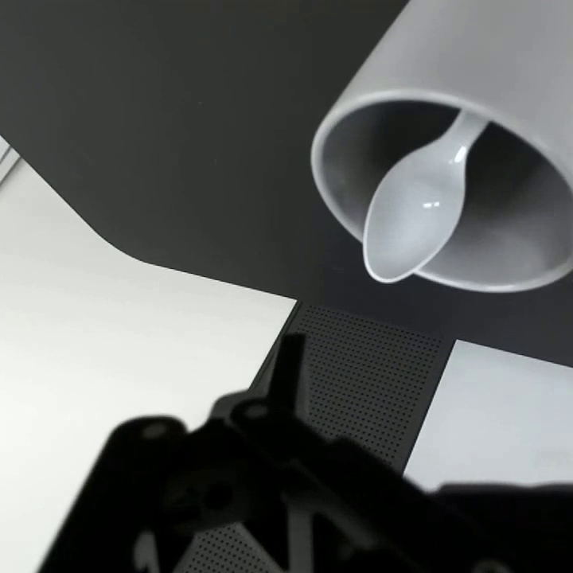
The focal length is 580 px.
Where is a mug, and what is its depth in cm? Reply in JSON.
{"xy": [514, 60], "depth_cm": 15.4}
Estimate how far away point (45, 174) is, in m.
0.620
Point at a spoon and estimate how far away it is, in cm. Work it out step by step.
Pixel: (415, 208)
Edge pixels: (385, 176), (460, 214)
Size in the image = sqrt((460 - 385)^2 + (214 - 176)^2) = 84 px
Actual size ≈ 3.1 cm
Depth = focal length * actual size / size in the image = 580 * 3.1 / 84 = 21.4 cm
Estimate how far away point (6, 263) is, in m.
1.427
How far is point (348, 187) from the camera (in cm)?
19.0
